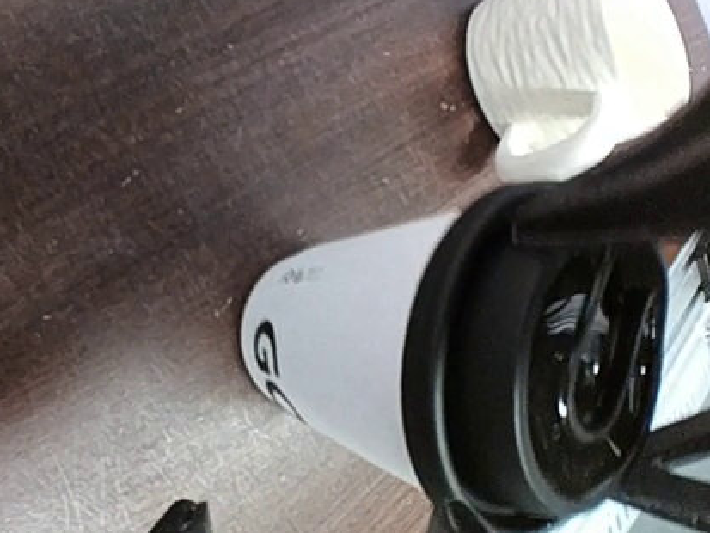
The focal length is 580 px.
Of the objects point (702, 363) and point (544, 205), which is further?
point (702, 363)

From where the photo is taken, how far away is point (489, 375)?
0.105 metres

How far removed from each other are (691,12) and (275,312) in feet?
1.895

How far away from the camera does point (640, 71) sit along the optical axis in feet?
0.916

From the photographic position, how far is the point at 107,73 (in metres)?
0.182

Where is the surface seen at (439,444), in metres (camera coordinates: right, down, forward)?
(0.017, 0.035, 0.110)

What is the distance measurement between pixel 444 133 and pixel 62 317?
18.8 centimetres

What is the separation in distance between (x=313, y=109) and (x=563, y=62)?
114 millimetres

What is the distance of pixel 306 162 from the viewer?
0.227 meters

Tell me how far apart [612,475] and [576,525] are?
9.11 inches

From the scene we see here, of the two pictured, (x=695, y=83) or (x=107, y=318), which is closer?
(x=107, y=318)

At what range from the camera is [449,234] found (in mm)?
117

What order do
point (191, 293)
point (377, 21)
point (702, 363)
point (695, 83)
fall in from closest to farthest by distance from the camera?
point (191, 293), point (377, 21), point (702, 363), point (695, 83)

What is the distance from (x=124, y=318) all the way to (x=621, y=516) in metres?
0.347

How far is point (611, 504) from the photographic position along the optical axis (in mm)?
339

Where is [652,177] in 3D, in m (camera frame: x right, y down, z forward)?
(0.051, -0.014, 0.090)

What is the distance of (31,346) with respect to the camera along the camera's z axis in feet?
0.540

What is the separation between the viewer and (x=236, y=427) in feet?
0.667

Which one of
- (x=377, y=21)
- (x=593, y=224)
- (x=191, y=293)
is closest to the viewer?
(x=593, y=224)

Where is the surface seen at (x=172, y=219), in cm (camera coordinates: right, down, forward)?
(-6.3, -1.6, 19.4)

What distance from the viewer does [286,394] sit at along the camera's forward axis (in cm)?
17.8

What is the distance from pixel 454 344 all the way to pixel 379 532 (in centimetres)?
16.1

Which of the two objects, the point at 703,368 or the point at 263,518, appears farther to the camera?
the point at 703,368
